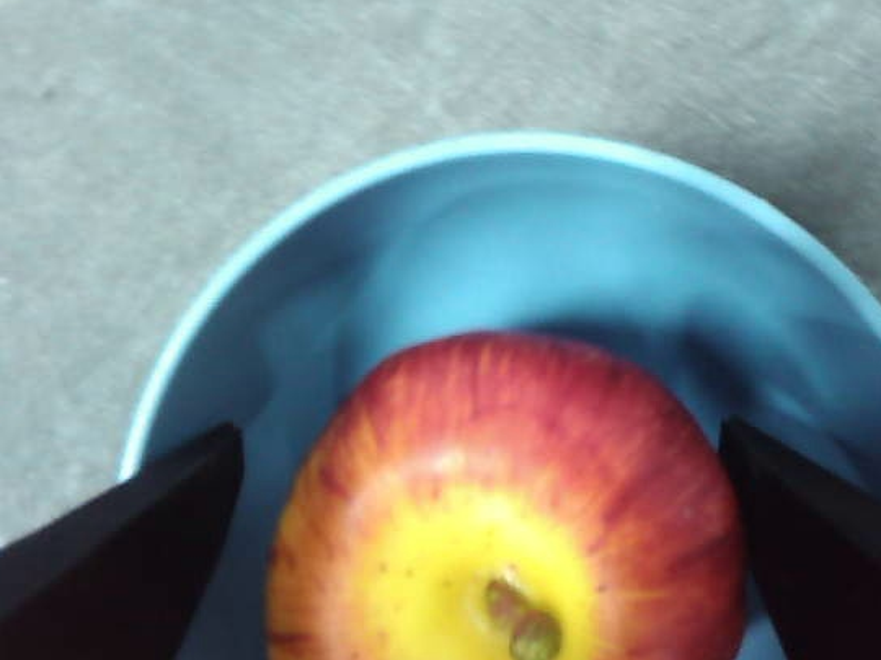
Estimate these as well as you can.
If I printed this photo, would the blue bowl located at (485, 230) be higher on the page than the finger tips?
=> yes
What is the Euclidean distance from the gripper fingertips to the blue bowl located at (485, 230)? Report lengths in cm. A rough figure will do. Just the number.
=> 4
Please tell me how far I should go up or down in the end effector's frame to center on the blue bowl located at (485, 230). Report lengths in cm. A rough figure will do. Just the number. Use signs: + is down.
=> -3
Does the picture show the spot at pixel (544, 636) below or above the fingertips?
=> below
